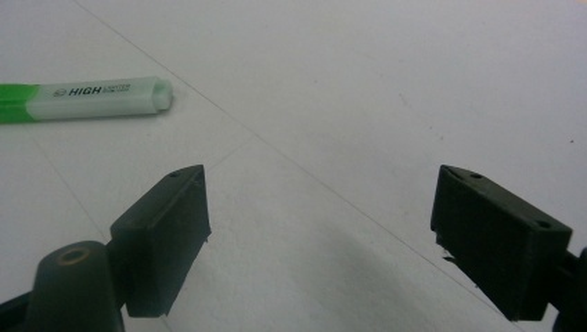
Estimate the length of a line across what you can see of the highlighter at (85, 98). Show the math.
Real size ≈ 2.3 cm
Edge pixels: (85, 82), (87, 118)
Apparent size = √((87 − 85)² + (118 − 82)²) = 36 px
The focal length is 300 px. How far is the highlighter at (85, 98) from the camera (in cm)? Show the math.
Distance from the camera = focal length × real size ÷ apparent size = 300 × 2.3 ÷ 36 = 19.2 cm
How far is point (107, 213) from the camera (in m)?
0.149
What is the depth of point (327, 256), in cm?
13.5
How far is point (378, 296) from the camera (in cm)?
12.5
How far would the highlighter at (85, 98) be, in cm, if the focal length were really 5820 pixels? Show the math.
Distance from the camera = focal length × real size ÷ apparent size = 5820 × 2.3 ÷ 36 = 371.8 cm
